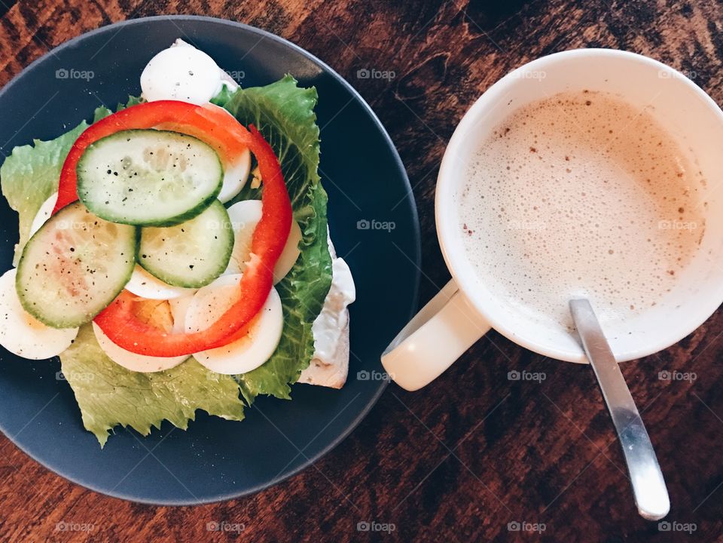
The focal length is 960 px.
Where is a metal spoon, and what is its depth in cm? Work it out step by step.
Position in the image: (623, 415)
Edges: (579, 299), (660, 518)
Span in the image = sqrt((660 - 579)^2 + (518 - 299)^2) = 233 px
Actual span ≈ 7.3 cm
Distance from the camera = focal length * actual span / span in the image = 960 * 7.3 / 233 = 30.1 cm
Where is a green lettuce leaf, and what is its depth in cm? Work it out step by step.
Position in the image: (309, 211)
Edges: (286, 75), (288, 397)
Span in the image = sqrt((288 - 286)^2 + (397 - 75)^2) = 322 px
Actual span ≈ 12.1 cm
Distance from the camera = focal length * actual span / span in the image = 960 * 12.1 / 322 = 36.1 cm
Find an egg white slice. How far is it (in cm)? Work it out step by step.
Position in the image: (247, 344)
Edges: (198, 291), (267, 359)
Span in the image = sqrt((267 - 198)^2 + (359 - 291)^2) = 97 px
Actual span ≈ 3.6 cm
Distance from the camera = focal length * actual span / span in the image = 960 * 3.6 / 97 = 35.6 cm
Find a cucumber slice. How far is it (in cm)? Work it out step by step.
Position in the image: (149, 178)
Edges: (78, 178), (223, 176)
Span in the image = sqrt((223 - 78)^2 + (178 - 176)^2) = 145 px
Actual span ≈ 5.2 cm
Distance from the camera = focal length * actual span / span in the image = 960 * 5.2 / 145 = 34.4 cm
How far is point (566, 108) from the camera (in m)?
0.330
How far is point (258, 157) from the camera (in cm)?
36.3
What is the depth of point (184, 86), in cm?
36.2
